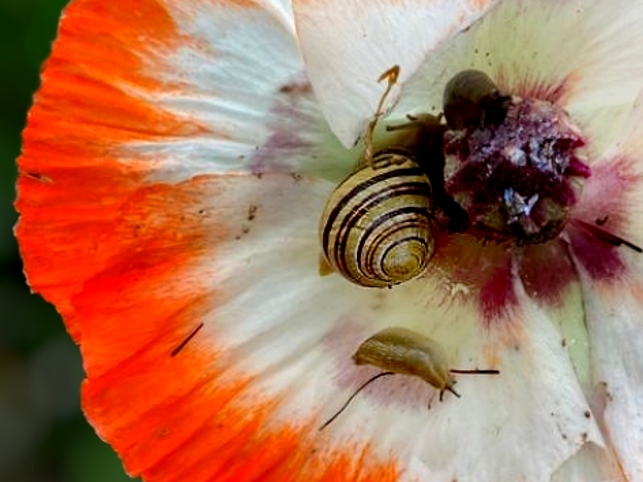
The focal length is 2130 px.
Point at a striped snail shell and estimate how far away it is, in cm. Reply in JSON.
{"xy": [380, 221], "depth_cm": 22.3}
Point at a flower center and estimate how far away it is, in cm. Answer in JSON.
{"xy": [514, 169], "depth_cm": 23.8}
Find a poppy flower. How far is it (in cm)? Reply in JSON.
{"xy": [536, 189], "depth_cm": 24.2}
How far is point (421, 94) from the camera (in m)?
0.237
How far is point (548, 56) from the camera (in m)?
0.239
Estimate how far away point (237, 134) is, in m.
0.231
